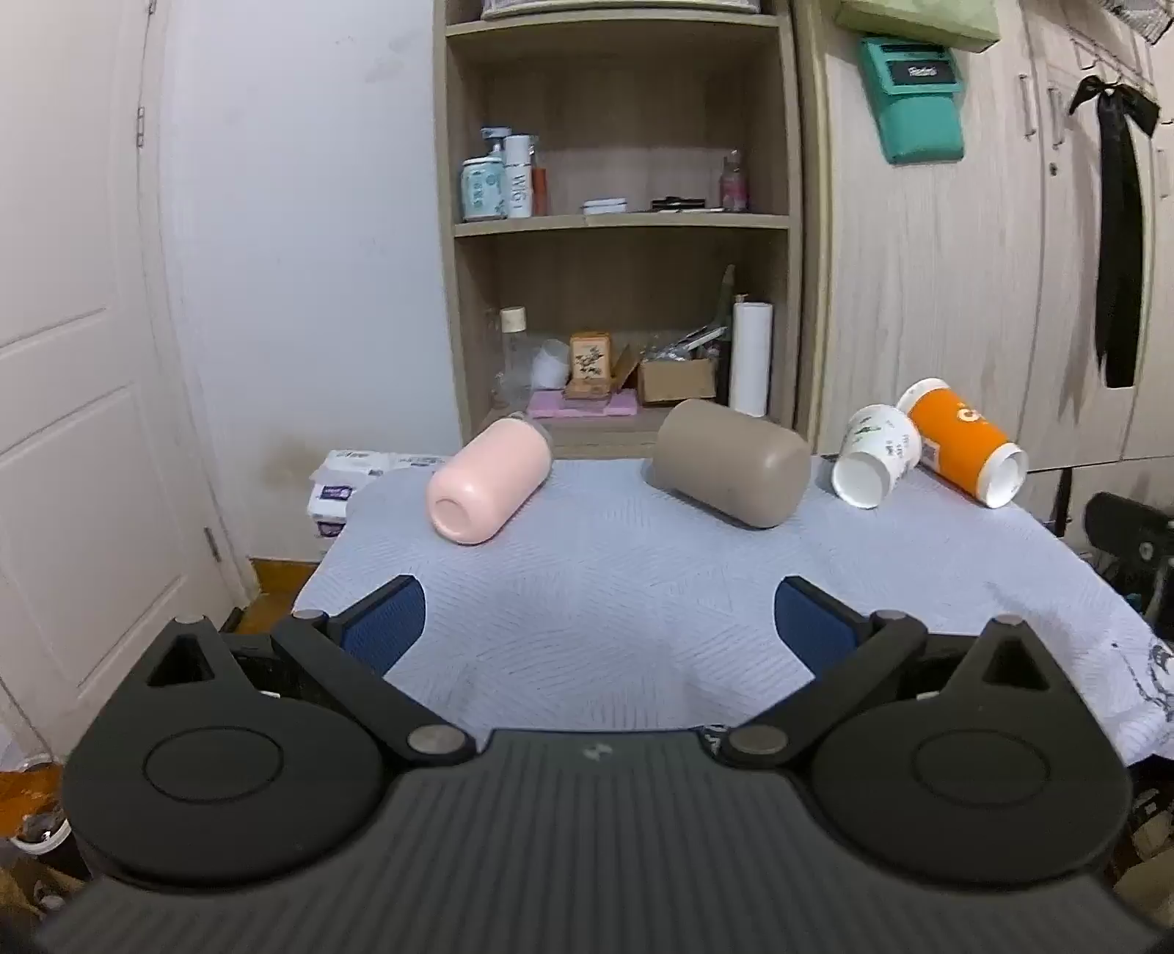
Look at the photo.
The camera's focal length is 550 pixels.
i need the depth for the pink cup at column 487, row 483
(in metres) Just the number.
0.366
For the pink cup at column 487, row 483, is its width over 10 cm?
no
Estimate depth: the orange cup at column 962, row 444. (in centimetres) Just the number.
40.4
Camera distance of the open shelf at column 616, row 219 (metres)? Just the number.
0.667
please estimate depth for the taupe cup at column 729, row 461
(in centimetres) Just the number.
37.4
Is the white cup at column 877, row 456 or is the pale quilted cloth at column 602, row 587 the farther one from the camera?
white cup
